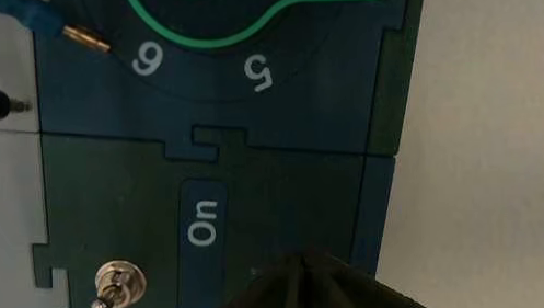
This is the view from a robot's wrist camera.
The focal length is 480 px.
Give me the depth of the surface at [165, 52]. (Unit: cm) 13.9
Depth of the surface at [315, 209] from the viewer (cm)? 15.5
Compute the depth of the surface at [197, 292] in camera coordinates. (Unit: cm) 16.1
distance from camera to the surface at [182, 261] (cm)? 15.7
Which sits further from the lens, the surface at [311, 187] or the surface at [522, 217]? surface at [522, 217]
